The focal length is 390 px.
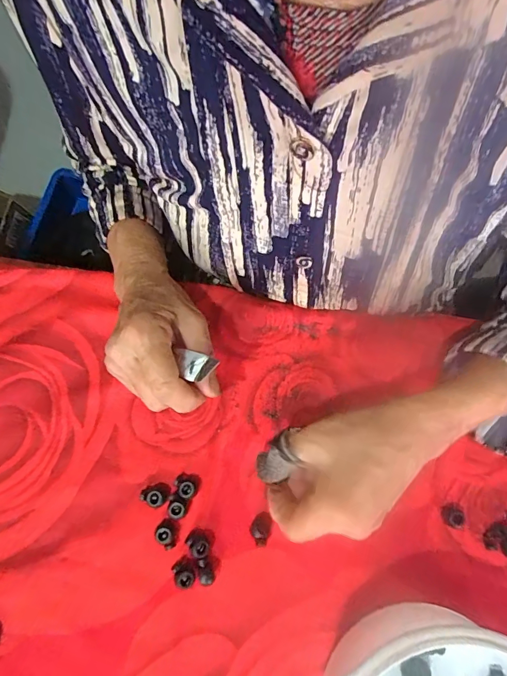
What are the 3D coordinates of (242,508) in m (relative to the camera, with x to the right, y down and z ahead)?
(-0.009, 0.136, 0.312)

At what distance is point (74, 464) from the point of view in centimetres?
31.5

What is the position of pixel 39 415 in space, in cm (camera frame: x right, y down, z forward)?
(-17.4, 6.3, 32.0)

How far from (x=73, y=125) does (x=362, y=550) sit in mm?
389

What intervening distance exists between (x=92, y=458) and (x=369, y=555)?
230 mm

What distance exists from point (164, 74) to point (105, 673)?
394 millimetres

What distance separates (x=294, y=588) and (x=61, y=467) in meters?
0.205

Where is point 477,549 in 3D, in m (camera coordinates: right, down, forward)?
(0.173, 0.163, 0.303)

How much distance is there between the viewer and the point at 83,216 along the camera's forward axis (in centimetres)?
67.9

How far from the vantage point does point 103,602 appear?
0.292 metres

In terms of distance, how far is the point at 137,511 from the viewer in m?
0.308

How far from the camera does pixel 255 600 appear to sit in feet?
0.977

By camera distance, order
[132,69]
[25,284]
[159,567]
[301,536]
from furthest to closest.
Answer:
[25,284] > [159,567] > [301,536] > [132,69]

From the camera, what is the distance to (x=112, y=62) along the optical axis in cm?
21.7

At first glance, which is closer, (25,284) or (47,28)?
(47,28)

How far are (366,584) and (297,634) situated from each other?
63 mm

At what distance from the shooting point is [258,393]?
1.074 feet

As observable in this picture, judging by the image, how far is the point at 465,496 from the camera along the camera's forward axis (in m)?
0.310

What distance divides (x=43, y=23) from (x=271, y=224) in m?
0.172

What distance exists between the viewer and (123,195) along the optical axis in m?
0.338

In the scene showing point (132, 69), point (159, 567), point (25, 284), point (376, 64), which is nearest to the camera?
point (376, 64)

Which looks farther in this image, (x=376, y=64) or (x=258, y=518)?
(x=258, y=518)

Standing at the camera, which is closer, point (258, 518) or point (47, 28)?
point (47, 28)
